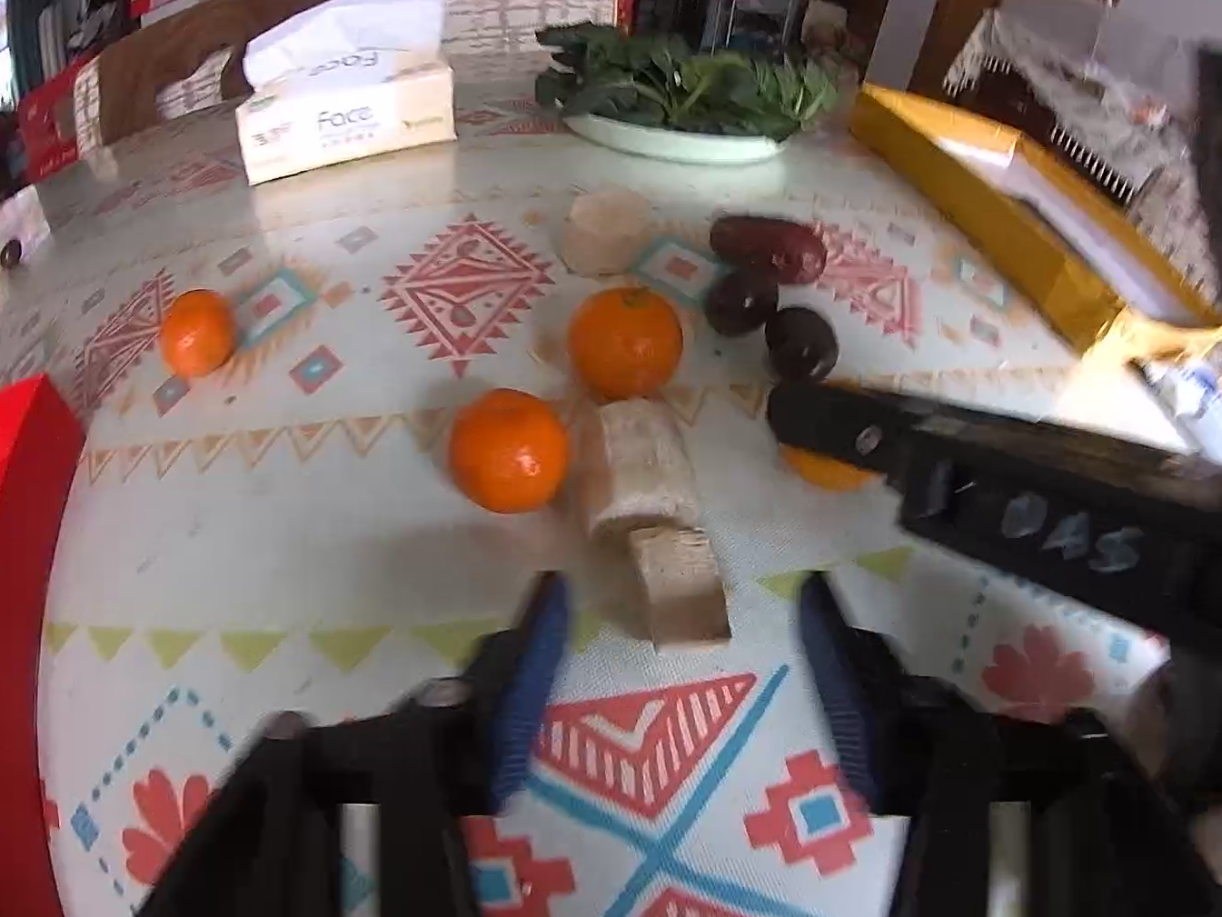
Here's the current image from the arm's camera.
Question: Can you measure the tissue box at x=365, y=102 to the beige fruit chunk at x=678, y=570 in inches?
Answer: 12.4

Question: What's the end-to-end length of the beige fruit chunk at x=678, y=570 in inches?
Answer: 1.0

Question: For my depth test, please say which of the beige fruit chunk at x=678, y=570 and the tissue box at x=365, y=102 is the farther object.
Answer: tissue box

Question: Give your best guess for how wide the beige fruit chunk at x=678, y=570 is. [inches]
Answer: 0.6

